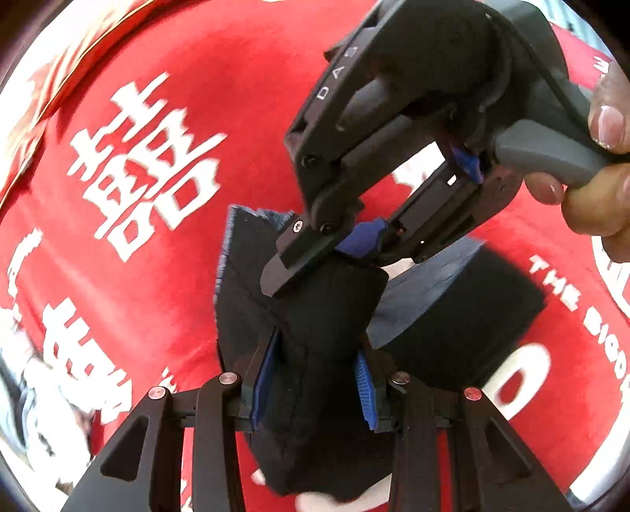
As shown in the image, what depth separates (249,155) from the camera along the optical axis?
11.03 inches

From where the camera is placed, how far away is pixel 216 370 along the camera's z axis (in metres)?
0.349

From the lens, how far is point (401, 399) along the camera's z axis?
70 millimetres

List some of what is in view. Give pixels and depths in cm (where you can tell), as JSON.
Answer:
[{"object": "dark pants", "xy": [323, 315]}, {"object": "red cloth", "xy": [157, 243], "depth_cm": 28.8}]

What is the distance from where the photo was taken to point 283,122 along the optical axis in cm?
27.6

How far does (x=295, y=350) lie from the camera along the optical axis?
4.22 inches

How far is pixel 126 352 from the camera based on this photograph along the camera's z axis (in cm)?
36.9

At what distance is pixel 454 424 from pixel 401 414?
2.1 centimetres

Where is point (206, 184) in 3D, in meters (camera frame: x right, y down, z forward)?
(-0.138, -0.110, 0.279)

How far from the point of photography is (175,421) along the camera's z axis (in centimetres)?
6.2

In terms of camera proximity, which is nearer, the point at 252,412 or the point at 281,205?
the point at 252,412

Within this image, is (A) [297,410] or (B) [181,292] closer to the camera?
(A) [297,410]

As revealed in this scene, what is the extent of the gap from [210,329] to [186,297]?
0.066 metres

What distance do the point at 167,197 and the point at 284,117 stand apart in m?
0.188

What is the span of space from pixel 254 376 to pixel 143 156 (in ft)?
1.131

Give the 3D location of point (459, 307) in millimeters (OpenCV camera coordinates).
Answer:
(158, 41, 232)

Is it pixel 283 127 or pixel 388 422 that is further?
pixel 283 127

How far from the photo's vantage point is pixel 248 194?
0.291m
